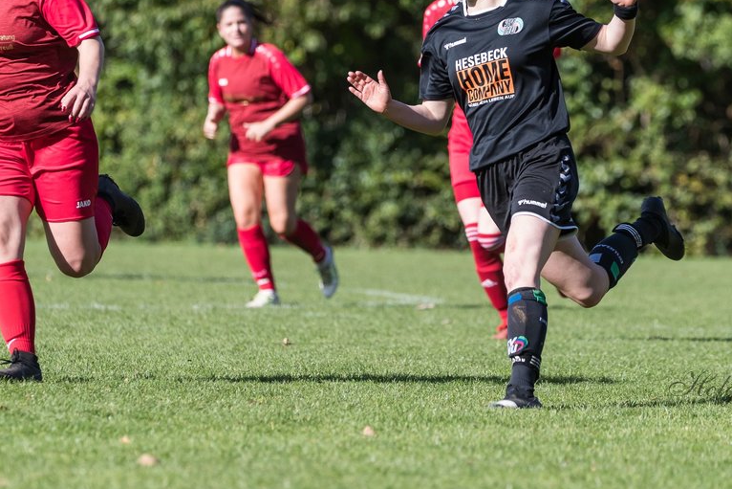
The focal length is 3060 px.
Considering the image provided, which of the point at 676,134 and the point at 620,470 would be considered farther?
the point at 676,134

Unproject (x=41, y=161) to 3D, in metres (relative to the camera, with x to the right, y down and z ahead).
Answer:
(-1.35, -0.35, 12.78)

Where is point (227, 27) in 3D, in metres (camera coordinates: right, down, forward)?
(-0.97, -1.52, 21.44)

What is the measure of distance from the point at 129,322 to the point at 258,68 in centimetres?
392

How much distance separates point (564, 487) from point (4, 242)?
4592 mm

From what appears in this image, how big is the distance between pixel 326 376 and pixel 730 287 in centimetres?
1443

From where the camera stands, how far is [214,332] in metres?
17.4

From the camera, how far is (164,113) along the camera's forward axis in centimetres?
4130

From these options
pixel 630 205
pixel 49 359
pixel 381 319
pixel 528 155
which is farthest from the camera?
pixel 630 205

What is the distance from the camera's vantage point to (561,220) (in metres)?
12.2

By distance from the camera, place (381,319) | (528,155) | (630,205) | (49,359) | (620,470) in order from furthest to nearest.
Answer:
1. (630,205)
2. (381,319)
3. (49,359)
4. (528,155)
5. (620,470)

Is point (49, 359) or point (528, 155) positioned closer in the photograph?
point (528, 155)

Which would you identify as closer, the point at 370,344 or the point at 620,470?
the point at 620,470

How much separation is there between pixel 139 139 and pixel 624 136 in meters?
6.74

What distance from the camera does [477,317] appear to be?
20.6 metres

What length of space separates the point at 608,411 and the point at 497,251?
5.97 meters

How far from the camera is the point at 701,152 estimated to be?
131ft

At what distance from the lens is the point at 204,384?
42.2 feet

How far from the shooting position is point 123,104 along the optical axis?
42.5m

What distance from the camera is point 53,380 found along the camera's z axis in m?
12.7

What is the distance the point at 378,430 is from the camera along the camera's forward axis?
10510 mm

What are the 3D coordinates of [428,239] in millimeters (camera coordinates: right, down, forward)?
(842, -64, 41187)

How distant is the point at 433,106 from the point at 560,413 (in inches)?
77.9
